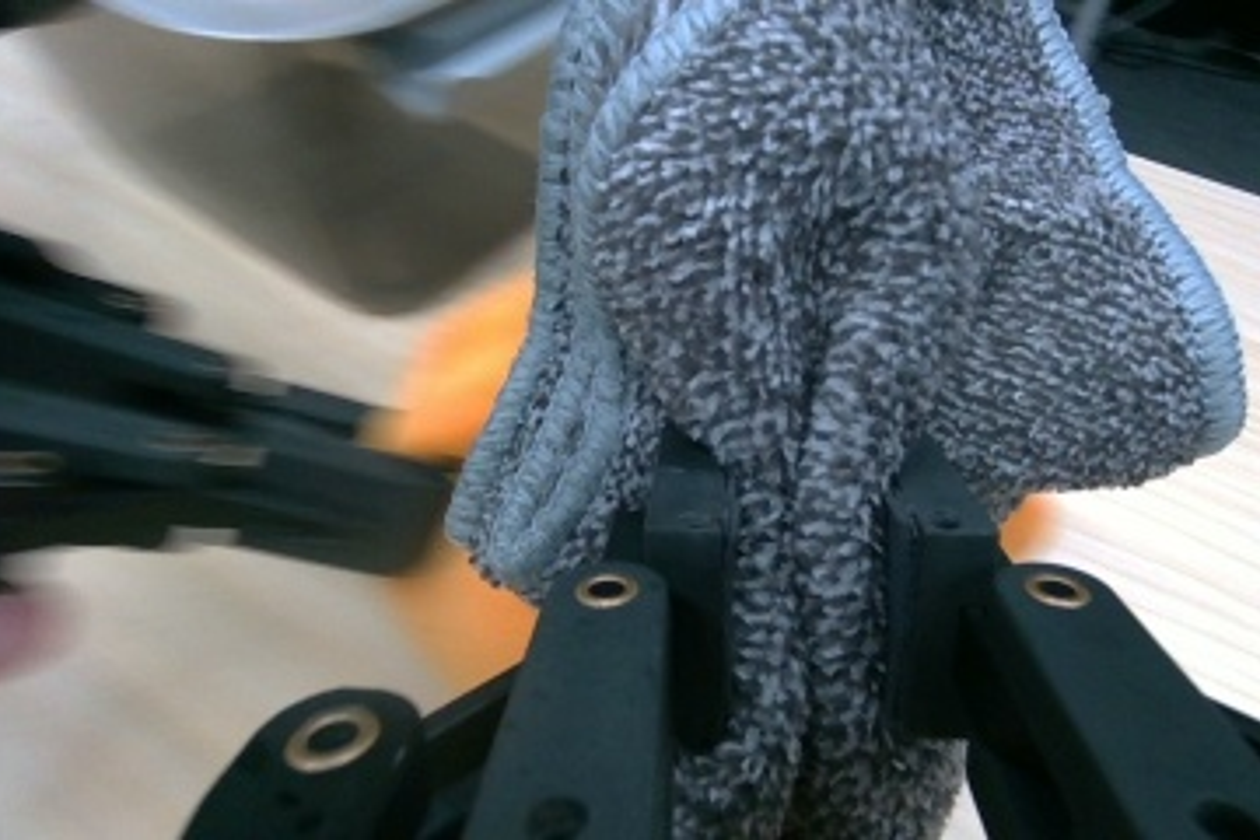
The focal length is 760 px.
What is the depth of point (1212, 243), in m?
0.372
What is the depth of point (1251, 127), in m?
1.699
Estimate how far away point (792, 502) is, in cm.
8.4
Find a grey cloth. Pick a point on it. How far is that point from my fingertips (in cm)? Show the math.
Where the fingertips would meet: at (779, 463), depth: about 11.2 cm
Grey cloth: at (855, 264), depth: about 8.3 cm
Forward = object depth - fingertip depth = 8.3 - 11.2 = -2.9 cm
Right of the fingertips: about 0.6 cm
Down from the fingertips: about -2.3 cm
Total distance = sqrt(forward^2 + right^2 + down^2) = sqrt((-2.9)^2 + 0.6^2 + (-2.3)^2) = 3.7 cm
